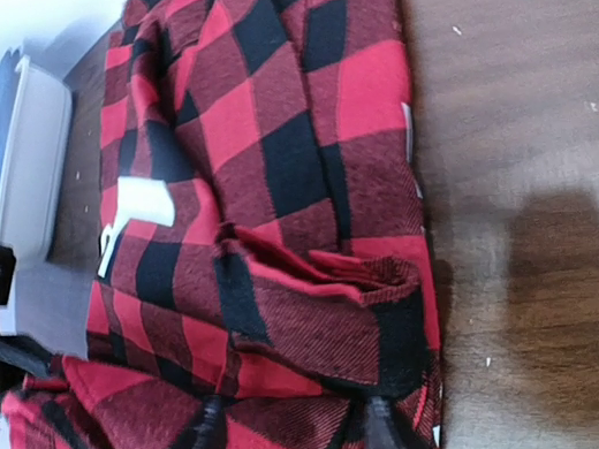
How far from the camera would you say the point at column 386, row 22 is (inches)? A rough figure will do. Digits only.

5

What's the depth to the point at column 378, row 179 (inches)? A rough figure will do. Digits only.

5

I want to know how far the point at column 467, row 286 is from the camera. Use inches. A rough figure will do. Digits only.

5

I want to know how far the point at column 171, row 321 is from the camera. Use inches. A rough figure will do. Digits only.

8

From the camera's point of view, is the point at column 9, row 35 more than 34 in away? Yes or no?

no

I want to know how far the point at column 328, row 428 is from the camera. Use inches. A rough figure will do. Digits only.

4

